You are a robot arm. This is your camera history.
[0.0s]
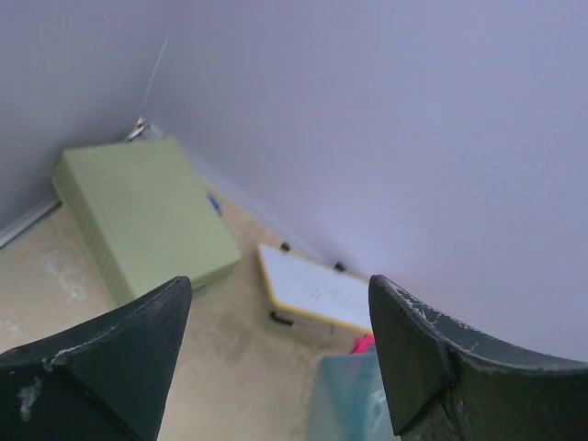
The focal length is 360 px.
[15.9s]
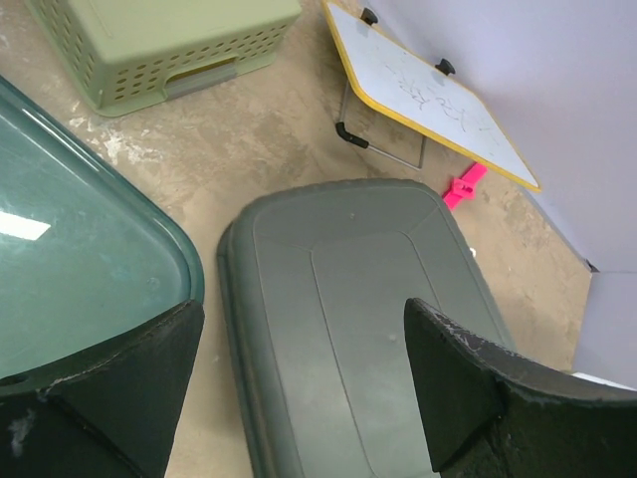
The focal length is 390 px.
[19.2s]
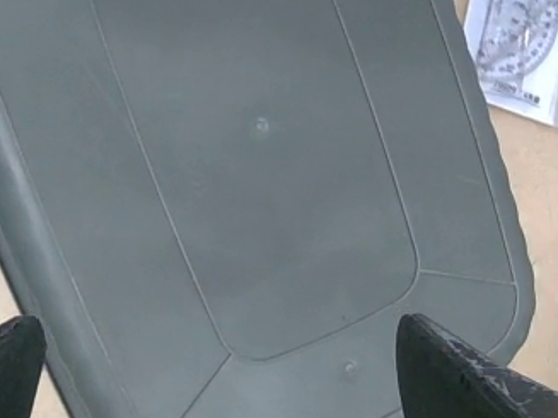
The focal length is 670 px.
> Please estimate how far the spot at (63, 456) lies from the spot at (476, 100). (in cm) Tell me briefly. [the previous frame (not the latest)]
I'd say 63.5 centimeters.
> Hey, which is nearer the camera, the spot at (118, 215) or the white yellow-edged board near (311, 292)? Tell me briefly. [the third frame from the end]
Looks like the spot at (118, 215).
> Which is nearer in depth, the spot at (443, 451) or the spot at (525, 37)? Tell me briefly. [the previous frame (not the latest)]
It looks like the spot at (443, 451) is nearer.
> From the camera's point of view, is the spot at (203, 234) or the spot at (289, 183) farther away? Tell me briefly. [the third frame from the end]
The spot at (289, 183) is more distant.
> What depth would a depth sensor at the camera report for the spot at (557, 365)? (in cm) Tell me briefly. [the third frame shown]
Its depth is about 41.2 centimeters.
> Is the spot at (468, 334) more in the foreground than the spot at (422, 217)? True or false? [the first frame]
True
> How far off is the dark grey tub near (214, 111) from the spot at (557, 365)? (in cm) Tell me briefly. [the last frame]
Approximately 27.4 centimeters.
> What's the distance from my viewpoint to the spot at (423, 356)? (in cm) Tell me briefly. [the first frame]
It's roughly 8.5 centimeters from the lens.
